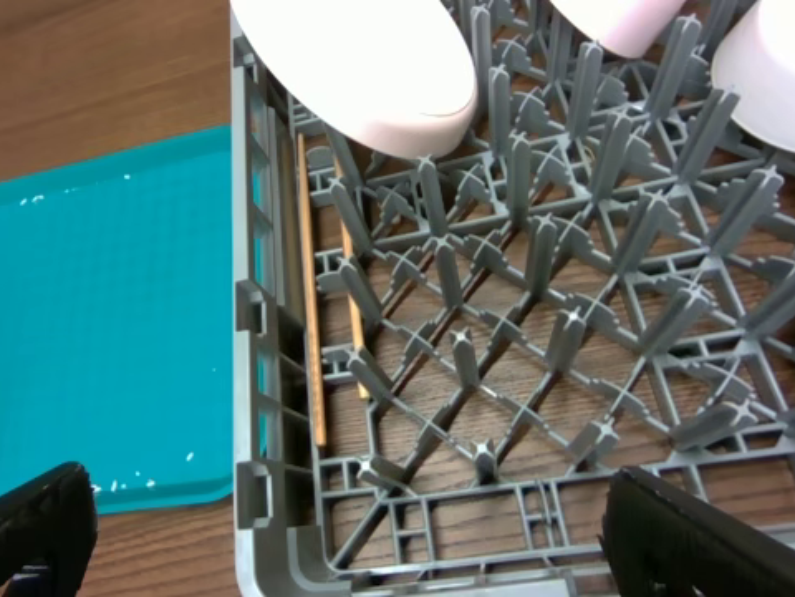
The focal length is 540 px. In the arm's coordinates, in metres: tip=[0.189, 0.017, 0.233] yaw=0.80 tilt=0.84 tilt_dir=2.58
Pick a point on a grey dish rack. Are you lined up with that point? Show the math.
Grey dish rack: at (605, 183)
Where the gripper would land if it went straight down: (444, 510)
Gap right in the picture ~ 0.112 m
Gap up in the picture ~ 0.187 m
Picture right, in the arm's axes = (cos(yaw), sin(yaw)) = (cos(0.80), sin(0.80)) = (0.697, 0.717)
Picture up, in the arm's axes = (-sin(yaw), cos(yaw)) = (-0.717, 0.697)
Move = gap right * picture right + gap up * picture up = 0.112 * (0.697, 0.717) + 0.187 * (-0.717, 0.697) = (-0.056, 0.211) m
New position = tip + move = (0.189, 0.017) + (-0.056, 0.211) = (0.133, 0.228) m
Distance to move = sqrt((-0.056)**2 + 0.211**2) = 0.218 m
Lined up (within 0.02 m)? 0.218 >= 0.02, so no
